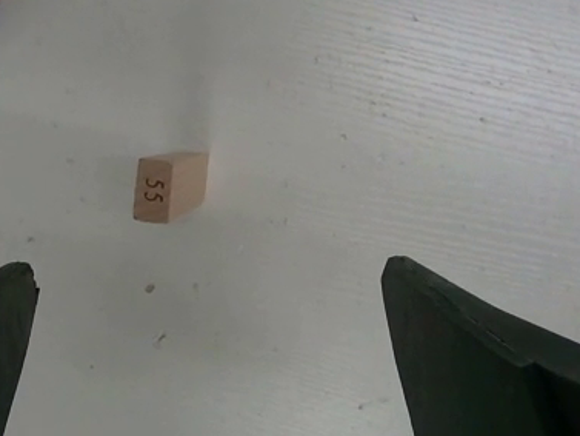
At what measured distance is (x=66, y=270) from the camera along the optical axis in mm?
316

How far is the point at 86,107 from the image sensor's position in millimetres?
303

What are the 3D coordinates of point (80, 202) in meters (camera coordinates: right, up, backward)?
(-0.110, 0.008, -0.310)

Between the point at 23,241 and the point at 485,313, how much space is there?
0.894 feet

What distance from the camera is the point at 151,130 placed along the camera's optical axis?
0.993ft

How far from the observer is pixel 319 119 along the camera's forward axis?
297mm

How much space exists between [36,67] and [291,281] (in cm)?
17.2

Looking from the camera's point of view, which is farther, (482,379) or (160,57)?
(160,57)

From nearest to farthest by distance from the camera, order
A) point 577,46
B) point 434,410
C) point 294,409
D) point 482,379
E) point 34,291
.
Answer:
point 482,379 < point 434,410 < point 34,291 < point 577,46 < point 294,409

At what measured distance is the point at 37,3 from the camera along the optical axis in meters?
0.296

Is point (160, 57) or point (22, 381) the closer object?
point (160, 57)

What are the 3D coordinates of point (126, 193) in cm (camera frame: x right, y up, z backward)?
(-8.4, 1.3, -30.8)

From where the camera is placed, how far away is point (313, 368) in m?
0.316

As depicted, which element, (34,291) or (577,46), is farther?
(577,46)

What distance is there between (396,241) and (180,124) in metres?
0.121

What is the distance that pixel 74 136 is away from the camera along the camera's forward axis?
0.305 m

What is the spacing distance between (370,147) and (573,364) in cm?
21.9

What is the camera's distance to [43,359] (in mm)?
324

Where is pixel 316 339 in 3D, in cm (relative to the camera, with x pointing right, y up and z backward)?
(1.3, -6.1, -31.4)

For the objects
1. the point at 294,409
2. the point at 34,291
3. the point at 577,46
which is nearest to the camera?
the point at 34,291

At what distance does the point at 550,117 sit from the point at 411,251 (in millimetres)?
89

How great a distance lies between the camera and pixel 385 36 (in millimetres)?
290

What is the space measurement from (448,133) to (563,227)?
6.9 cm
